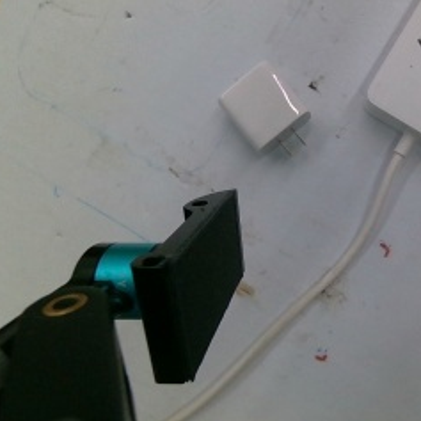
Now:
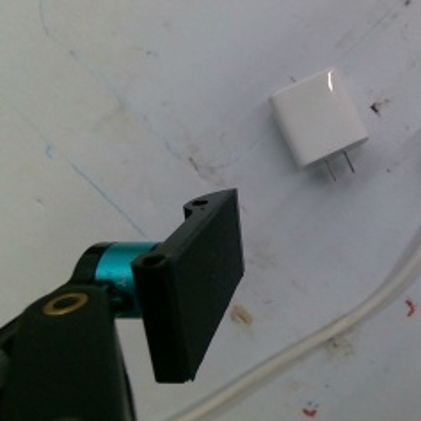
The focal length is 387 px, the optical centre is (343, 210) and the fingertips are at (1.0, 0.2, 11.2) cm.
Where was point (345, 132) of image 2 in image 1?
[288, 112]
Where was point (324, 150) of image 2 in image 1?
[274, 133]
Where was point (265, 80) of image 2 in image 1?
[214, 87]
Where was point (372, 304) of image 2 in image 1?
[351, 254]
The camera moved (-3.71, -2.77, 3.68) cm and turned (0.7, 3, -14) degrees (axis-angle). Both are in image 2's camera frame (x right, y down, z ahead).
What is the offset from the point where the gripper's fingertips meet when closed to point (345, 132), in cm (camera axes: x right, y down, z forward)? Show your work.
In image 1: (288, 112)
Lens distortion: small
With the camera's turn undone = (288, 112) rotated by (-0.7, -3, 14) degrees = (293, 103)
Shift in x = 293 - 345 = -52 px
Pixels from centre = 293 - 343 = -50 px
Depth = (focal length × move right - pixels from centre × move ahead) / shift = (387 × (-3.71) - (-50) × 3.68) / (-52) = (-1435.77 - (-184)) / (-52) = -1251.77 / (-52) = 24.1 cm
Right of the camera = (x - centre x) × depth / focal length = (345 - 343) × 24.1 / 387 = 0.1 cm
Down from the camera = (y - centre y) × depth / focal length = (132 - 210) × 24.1 / 387 = -4.9 cm
Offset = (right, down, depth) - fingertips = (0.1, -4.9, 24.1) - (1.0, 0.2, 11.2) = (-0.9, -5.1, 12.9) cm
Between the fingers? no
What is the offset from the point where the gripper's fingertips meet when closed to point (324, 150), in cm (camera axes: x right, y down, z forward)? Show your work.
In image 1: (274, 133)
Lens distortion: small
With the camera's turn undone = (274, 133) rotated by (-0.7, -3, 14) degrees = (274, 120)
Shift in x = 274 - 324 = -50 px
Pixels from centre = 274 - 343 = -69 px
Depth = (focal length × move right - pixels from centre × move ahead) / shift = (387 × (-3.71) - (-69) × 3.68) / (-50) = (-1435.77 - (-253.92)) / (-50) = -1181.85 / (-50) = 23.6 cm
Right of the camera = (x - centre x) × depth / focal length = (324 - 343) × 23.6 / 387 = -1.2 cm
Down from the camera = (y - centre y) × depth / focal length = (150 - 210) × 23.6 / 387 = -3.7 cm
Offset = (right, down, depth) - fingertips = (-1.2, -3.7, 23.6) - (1.0, 0.2, 11.2) = (-2.2, -3.9, 12.4) cm
Between the fingers? no
